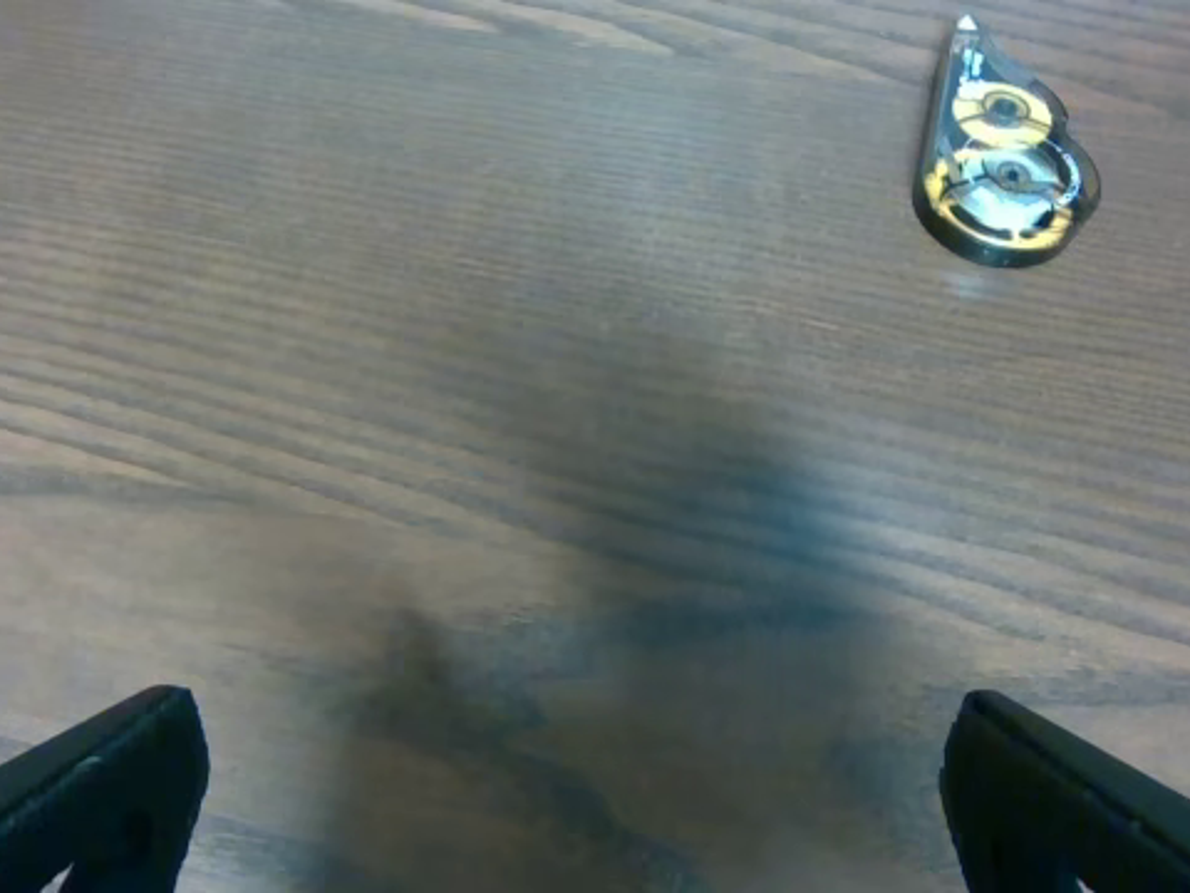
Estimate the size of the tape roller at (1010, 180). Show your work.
True size ≈ 5.5 cm
Edge pixels: (933, 109), (1070, 235)
Size in the image = sqrt((1070 - 933)^2 + (235 - 109)^2) = 186 px
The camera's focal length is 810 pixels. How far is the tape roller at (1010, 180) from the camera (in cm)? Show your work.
Distance = focal length * true size / size in the image = 810 * 5.5 / 186 = 24.0 cm
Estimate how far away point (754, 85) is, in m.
0.260
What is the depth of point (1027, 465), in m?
0.198
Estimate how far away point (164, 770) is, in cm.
9.0
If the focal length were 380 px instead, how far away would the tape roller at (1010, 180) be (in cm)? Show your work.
Distance = focal length * true size / size in the image = 380 * 5.5 / 186 = 11.2 cm
